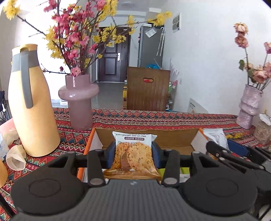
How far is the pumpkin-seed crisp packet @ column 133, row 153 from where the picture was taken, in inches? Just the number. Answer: 5.0
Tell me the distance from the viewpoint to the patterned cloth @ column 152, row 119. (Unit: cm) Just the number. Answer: 56.7
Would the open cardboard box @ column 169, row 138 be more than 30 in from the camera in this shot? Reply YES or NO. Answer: NO
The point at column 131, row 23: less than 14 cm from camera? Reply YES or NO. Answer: NO
